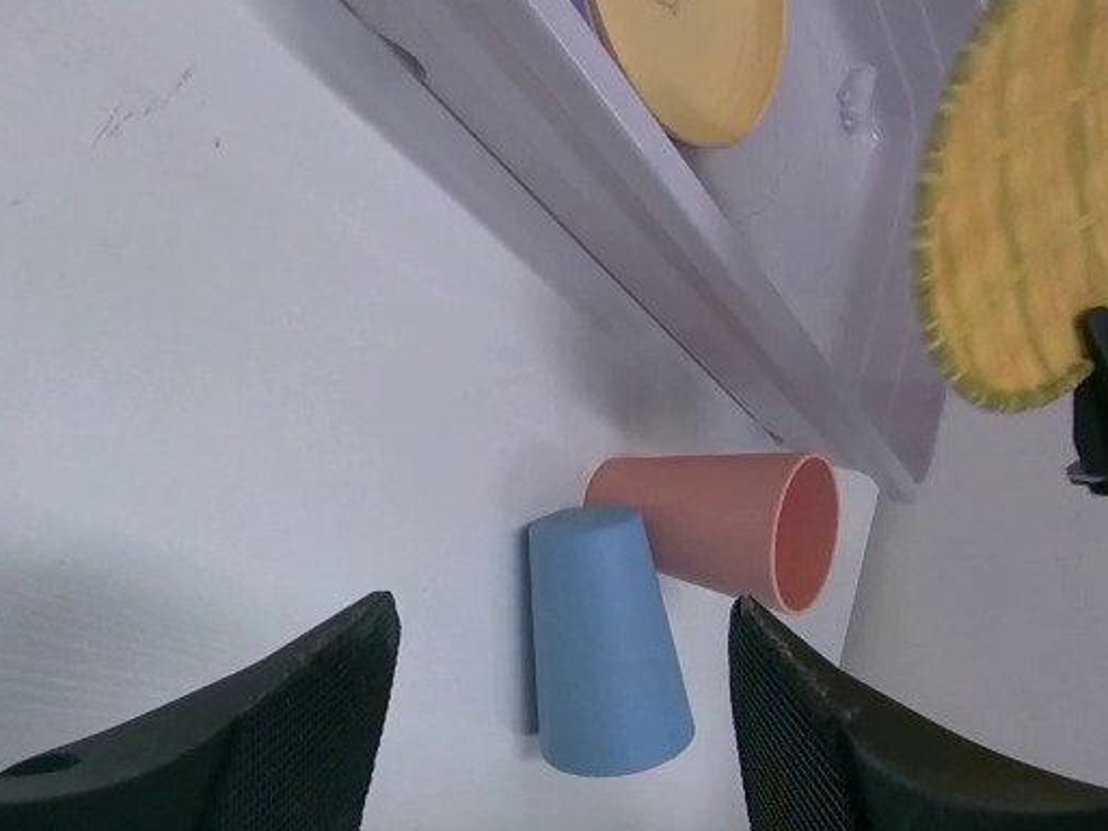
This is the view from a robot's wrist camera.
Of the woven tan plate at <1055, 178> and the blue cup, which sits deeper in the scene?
blue cup
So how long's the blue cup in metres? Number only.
0.14
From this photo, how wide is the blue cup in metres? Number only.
0.07
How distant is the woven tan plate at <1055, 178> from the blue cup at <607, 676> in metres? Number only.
0.29
